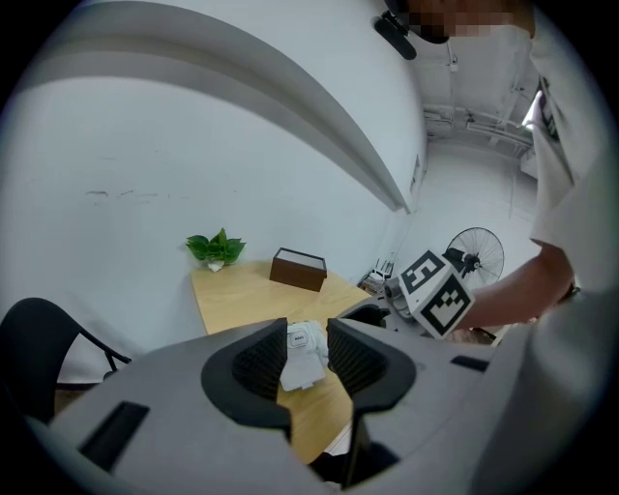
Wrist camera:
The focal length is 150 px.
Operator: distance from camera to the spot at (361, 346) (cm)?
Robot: 7.4 cm.
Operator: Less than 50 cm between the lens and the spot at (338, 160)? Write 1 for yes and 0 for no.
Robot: 0
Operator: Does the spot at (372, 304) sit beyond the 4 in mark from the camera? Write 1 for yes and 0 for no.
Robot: 1
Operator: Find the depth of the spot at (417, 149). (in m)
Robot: 1.598 m.
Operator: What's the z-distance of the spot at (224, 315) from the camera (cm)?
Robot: 33.2 cm.
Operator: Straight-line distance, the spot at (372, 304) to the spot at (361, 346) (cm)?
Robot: 16.1 cm.
